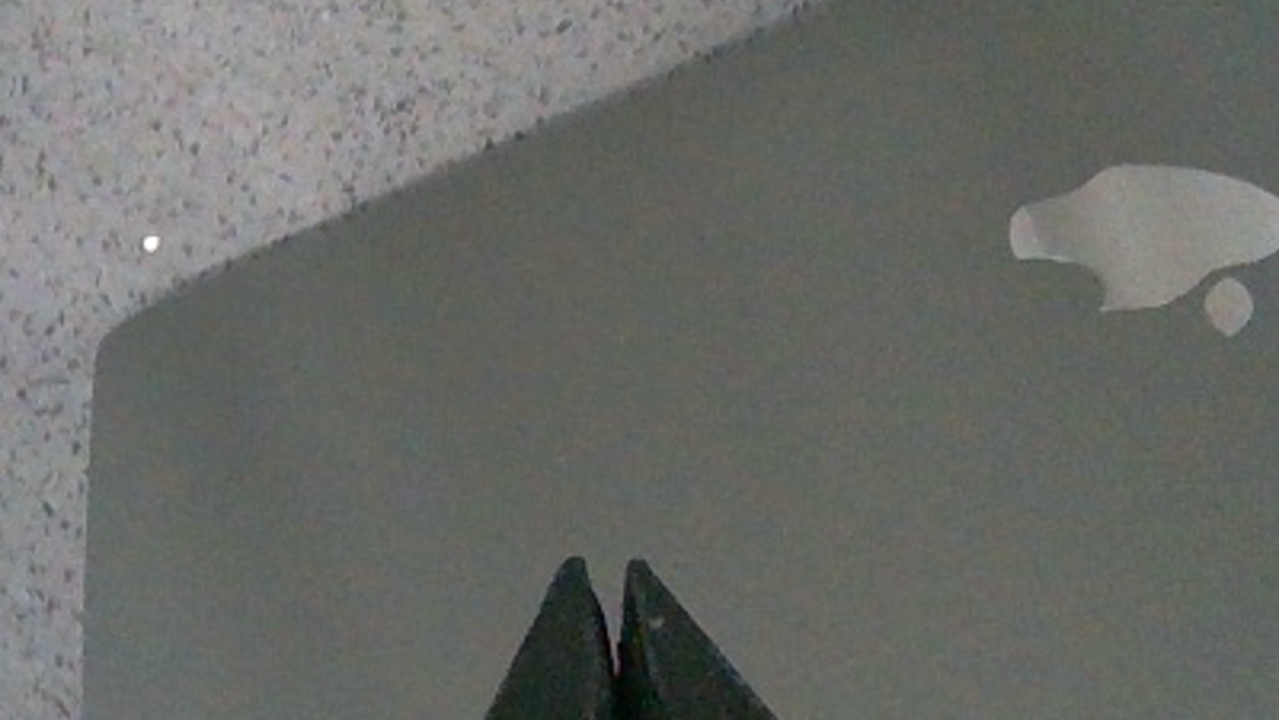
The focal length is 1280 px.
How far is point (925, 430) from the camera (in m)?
0.223
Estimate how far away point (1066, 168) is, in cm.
23.7
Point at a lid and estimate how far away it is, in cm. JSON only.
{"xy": [855, 609], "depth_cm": 21.4}
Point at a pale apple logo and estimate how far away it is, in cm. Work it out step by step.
Position in the image: (1149, 235)
Edges: (1014, 214), (1266, 262)
Apparent size = √((1266 - 1014)² + (262 - 214)²) = 257 px
True size ≈ 4.4 cm
Distance from the camera = focal length · true size / apparent size = 1280 · 4.4 / 257 = 21.9 cm
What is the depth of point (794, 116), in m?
0.248
